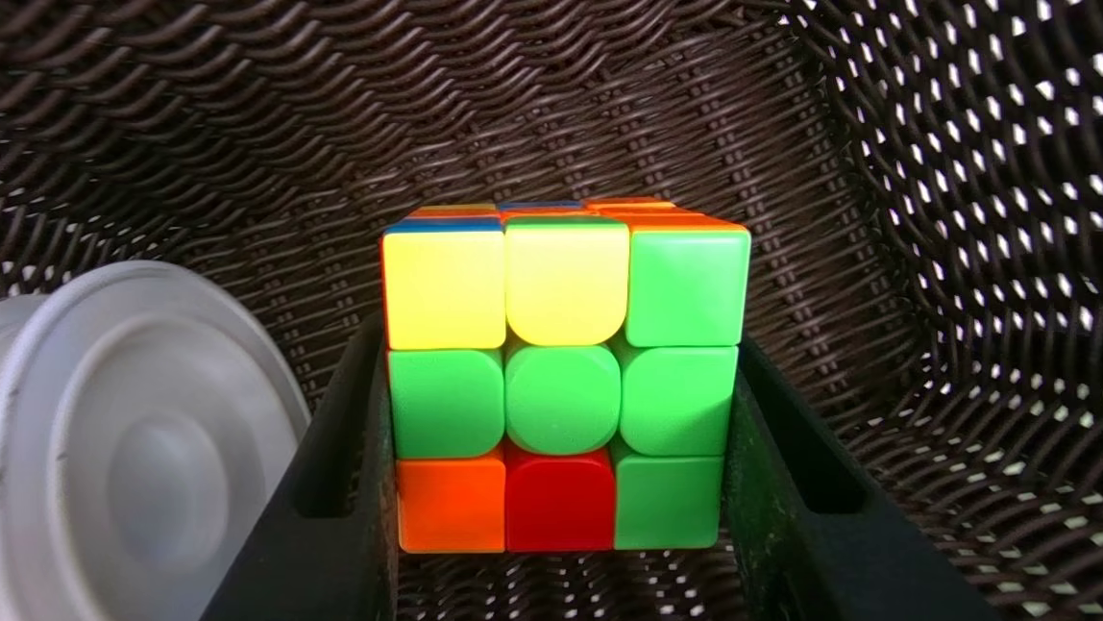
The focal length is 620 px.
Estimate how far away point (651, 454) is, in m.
0.111
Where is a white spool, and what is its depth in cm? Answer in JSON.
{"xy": [98, 470], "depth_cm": 11.5}
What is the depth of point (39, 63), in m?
0.128
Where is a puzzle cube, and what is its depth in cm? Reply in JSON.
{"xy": [563, 375], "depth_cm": 10.6}
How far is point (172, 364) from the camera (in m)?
0.140
